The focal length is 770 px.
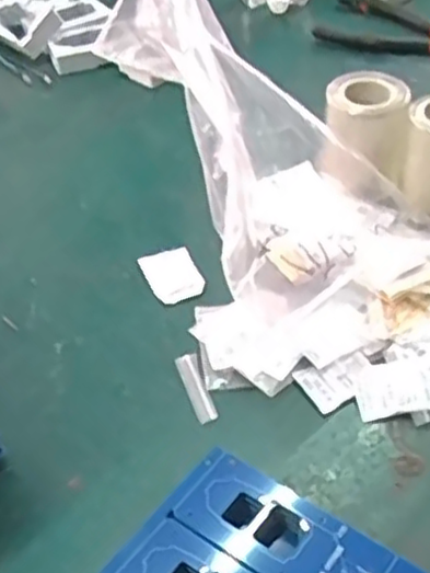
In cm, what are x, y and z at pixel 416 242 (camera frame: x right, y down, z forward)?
(11.8, -2.5, 45.1)

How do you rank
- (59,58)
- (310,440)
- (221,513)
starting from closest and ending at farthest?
(221,513), (310,440), (59,58)

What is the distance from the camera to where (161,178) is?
1.758 ft

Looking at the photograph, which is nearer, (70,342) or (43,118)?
(70,342)

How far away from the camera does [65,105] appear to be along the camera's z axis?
603mm

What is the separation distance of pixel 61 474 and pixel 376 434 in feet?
0.507

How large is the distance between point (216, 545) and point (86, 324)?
0.542 ft

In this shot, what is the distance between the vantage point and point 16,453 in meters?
0.375

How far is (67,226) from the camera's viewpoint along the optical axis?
0.499 m

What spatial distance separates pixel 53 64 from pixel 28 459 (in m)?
0.385

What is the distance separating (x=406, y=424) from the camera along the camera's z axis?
37.8cm

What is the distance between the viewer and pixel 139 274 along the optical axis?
1.533 feet

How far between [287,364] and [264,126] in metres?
0.188

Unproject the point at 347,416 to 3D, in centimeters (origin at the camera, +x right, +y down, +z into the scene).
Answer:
(6.7, 6.6, 38.3)

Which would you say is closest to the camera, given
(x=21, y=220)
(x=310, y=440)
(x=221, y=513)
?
(x=221, y=513)

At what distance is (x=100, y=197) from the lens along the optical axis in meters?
0.519

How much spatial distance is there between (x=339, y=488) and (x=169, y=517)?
0.084 metres

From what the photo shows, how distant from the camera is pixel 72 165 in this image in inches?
21.20

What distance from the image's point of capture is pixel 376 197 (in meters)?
0.492

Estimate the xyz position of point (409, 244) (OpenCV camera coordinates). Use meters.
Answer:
(0.114, -0.024, 0.450)

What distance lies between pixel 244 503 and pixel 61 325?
16.3 centimetres

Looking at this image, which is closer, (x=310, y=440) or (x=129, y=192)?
(x=310, y=440)

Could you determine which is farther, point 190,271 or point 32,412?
point 190,271
